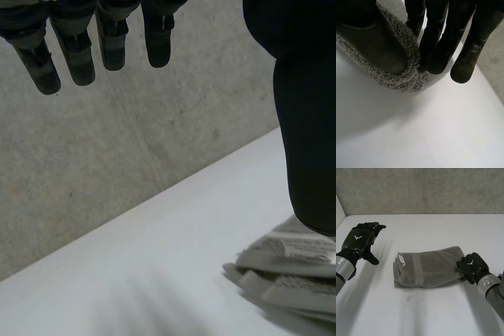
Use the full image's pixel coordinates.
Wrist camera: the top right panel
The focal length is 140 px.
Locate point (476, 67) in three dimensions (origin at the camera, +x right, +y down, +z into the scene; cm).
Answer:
(25.0, -7.4, 61.2)

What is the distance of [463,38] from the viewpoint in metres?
0.646

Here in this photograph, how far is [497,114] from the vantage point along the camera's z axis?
1.657 ft

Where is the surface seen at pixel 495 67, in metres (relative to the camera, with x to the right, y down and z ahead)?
(0.323, -0.069, 0.596)

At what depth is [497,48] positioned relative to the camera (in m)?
0.581

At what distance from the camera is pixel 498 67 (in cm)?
58.8

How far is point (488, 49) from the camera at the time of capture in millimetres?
601

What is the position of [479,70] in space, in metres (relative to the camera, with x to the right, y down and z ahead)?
(0.262, -0.060, 0.611)

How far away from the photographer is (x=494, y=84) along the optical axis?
60.4cm

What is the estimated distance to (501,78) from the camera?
0.586m

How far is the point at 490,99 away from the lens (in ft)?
1.725

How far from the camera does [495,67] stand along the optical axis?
0.595 metres
